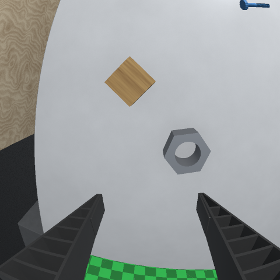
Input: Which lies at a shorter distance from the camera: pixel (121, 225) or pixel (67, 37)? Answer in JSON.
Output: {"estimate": "pixel (67, 37)"}
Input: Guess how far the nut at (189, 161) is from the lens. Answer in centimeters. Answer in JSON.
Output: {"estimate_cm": 16.6}
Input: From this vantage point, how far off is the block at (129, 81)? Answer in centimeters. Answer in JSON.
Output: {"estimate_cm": 13.1}
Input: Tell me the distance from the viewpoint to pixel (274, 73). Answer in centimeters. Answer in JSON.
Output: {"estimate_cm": 14.2}
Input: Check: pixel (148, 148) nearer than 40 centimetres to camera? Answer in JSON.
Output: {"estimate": true}
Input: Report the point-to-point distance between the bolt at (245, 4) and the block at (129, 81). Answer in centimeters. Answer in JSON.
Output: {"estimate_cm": 14.4}
